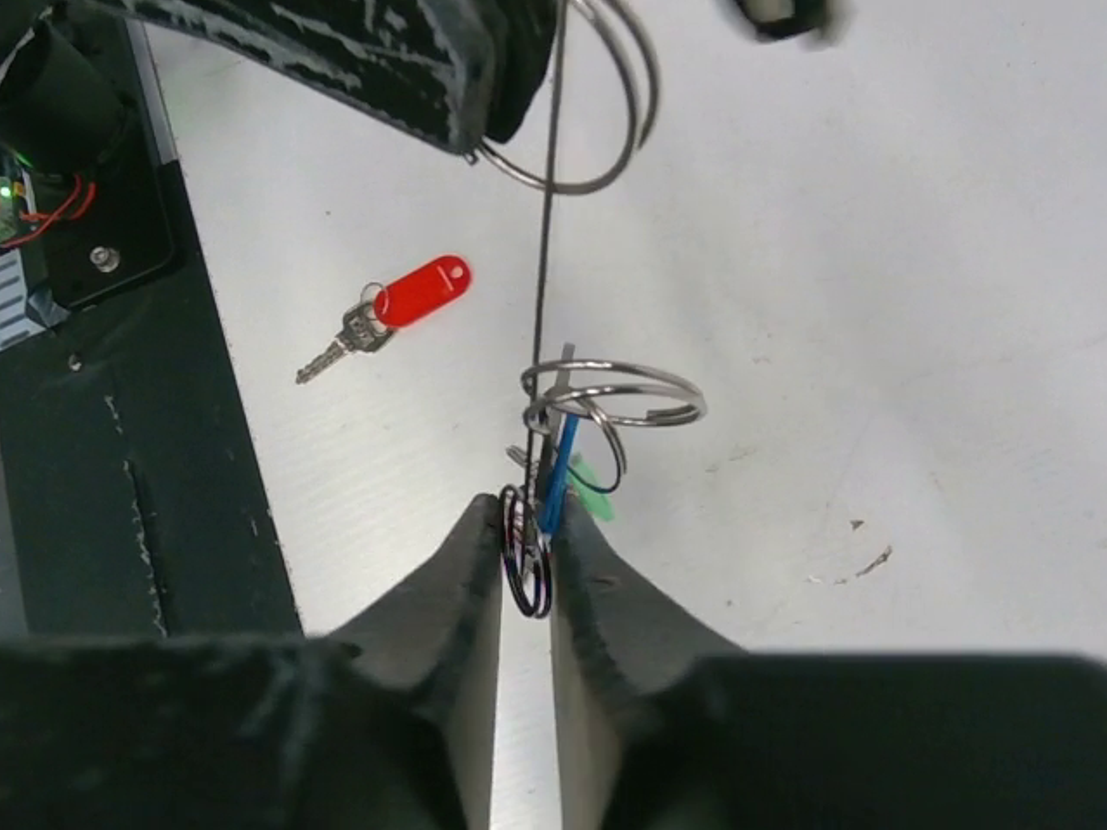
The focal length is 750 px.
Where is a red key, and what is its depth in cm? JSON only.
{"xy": [437, 283], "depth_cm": 35.0}
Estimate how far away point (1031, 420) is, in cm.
29.7
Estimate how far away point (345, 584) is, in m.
0.32
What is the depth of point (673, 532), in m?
0.31
